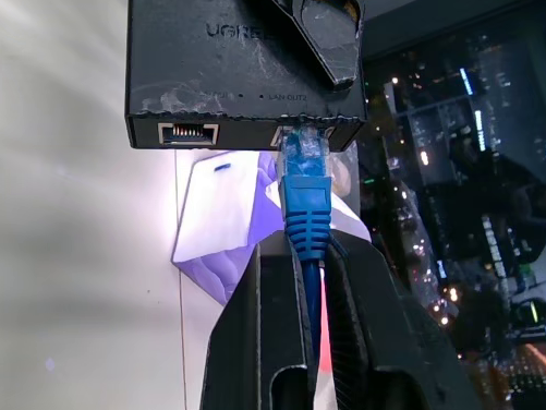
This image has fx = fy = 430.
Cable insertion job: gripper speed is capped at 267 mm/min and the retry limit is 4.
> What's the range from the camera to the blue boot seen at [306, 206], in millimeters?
95 mm
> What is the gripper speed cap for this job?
267 mm/min
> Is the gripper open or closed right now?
The gripper is closed around the blue cable.
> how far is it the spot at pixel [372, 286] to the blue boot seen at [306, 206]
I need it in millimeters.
28 mm
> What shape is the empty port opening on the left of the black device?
Roughly rectangular
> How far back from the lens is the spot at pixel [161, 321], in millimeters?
292 mm
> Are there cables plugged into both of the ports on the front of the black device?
No, the left port is empty.
